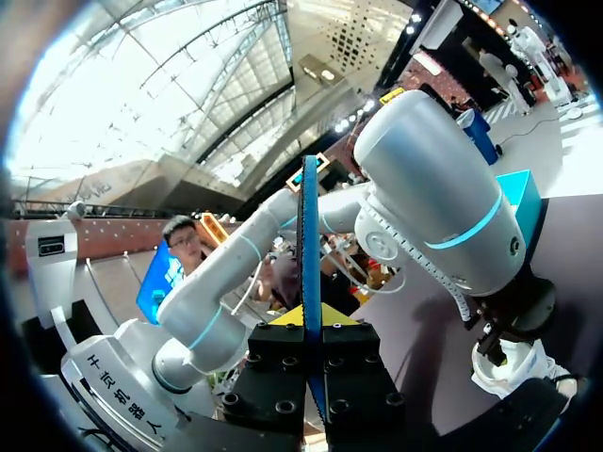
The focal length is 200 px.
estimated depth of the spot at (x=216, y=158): 5.24 m
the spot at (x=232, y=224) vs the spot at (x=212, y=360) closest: the spot at (x=212, y=360)
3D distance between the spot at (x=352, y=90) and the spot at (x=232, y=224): 6.26 m
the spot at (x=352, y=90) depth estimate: 5.42 m
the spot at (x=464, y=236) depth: 0.12 m
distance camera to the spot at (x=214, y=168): 5.40 m
